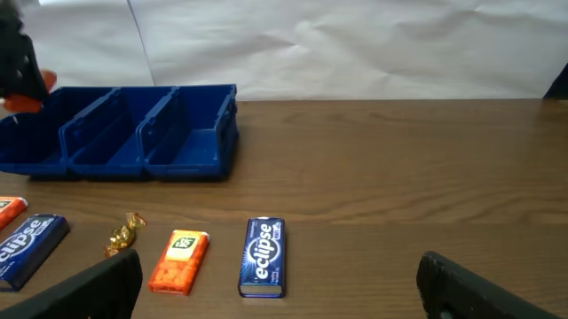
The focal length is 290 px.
Could a parallel gripper set to 5 cm close around the blue pack at x=261, y=280? (yes/no) Answer: Yes.
Who's farther from the camera here, the blue pack at x=261, y=280 or the gold candy? Use a full sentence. Answer: Comparing how far the blue pack at x=261, y=280 and the gold candy are from the camera, the farther is the gold candy.
Let me know the length of the blue pack at x=261, y=280. Use a full sentence. Answer: The real-world length of the blue pack at x=261, y=280 comes to approximately 7.7 cm.
How long do you think the orange pack at x=174, y=274 is? Use a full sentence. Answer: The longest side of the orange pack at x=174, y=274 is approximately 6.2 cm.
